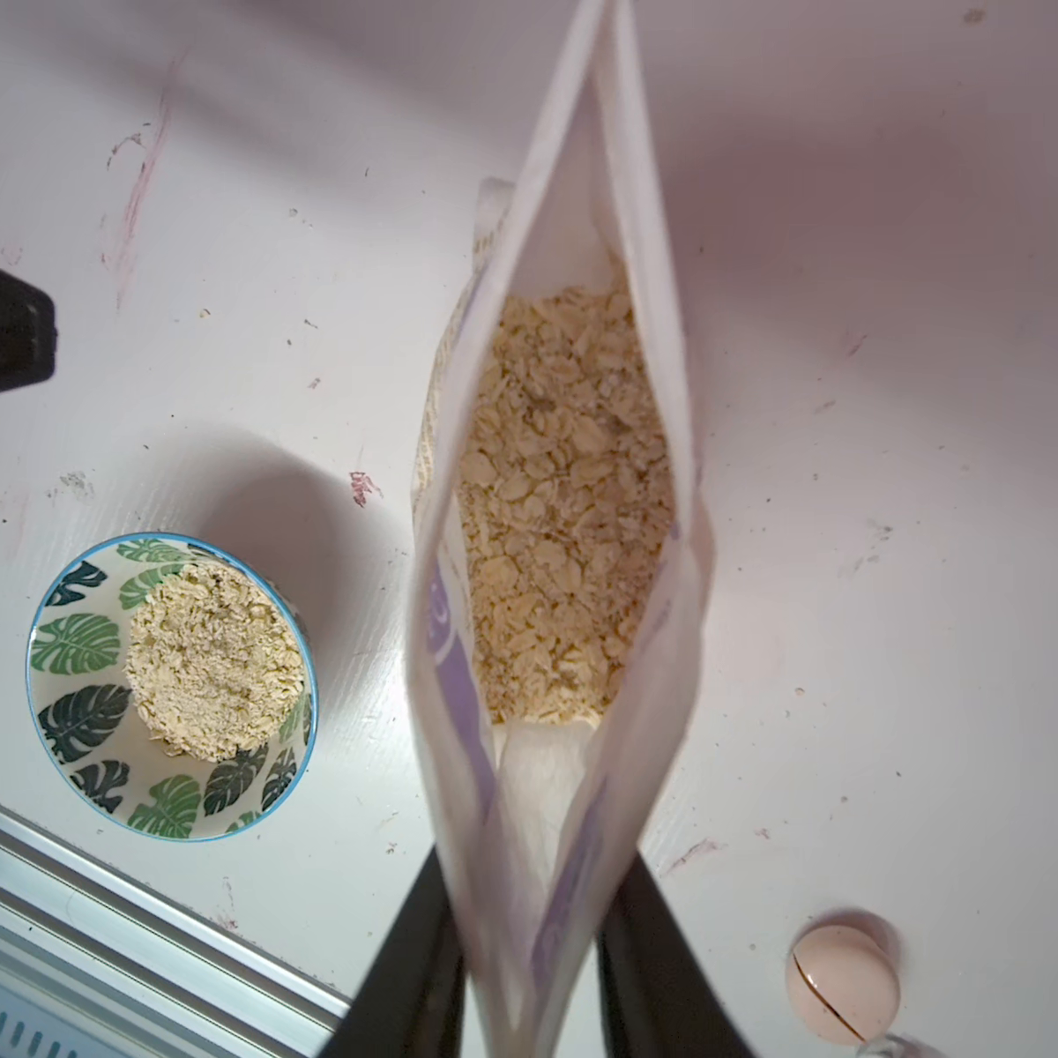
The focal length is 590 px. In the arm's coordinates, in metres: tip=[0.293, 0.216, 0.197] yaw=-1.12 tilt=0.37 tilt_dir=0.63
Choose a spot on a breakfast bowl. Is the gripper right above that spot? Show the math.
Breakfast bowl: pixel (79, 641)
Spot straight below the gripper: (528, 857)
Error right in the picture ≈ -0.204 m
Error up in the picture ≈ -0.015 m (measured parallel to the ground, though from here the point appears above the landing spot)
Picture right, in the arm's axes = (cos(yaw), sin(yaw)) = (cos(-1.12), sin(-1.12)) = (0.436, -0.900)
Picture up, in the arm's axes = (-sin(yaw), cos(yaw)) = (0.900, 0.436)
Move = error right × picture right + error up × picture up = -0.204 × (0.436, -0.900) + (-0.015) × (0.900, 0.436) = (-0.102, 0.177) m
Target = tip + move = (0.293, 0.216) + (-0.102, 0.177) = (0.191, 0.393) m
Length of the move = √((-0.102)² + 0.177²) = 0.204 m
Lined up (within 0.02 m)? 0.204 ≥ 0.02, so no
